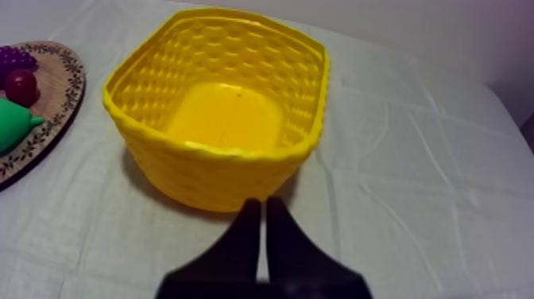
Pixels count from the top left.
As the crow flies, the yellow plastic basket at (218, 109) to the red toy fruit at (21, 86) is 0.263 m.
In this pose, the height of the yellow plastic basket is 0.107 m.
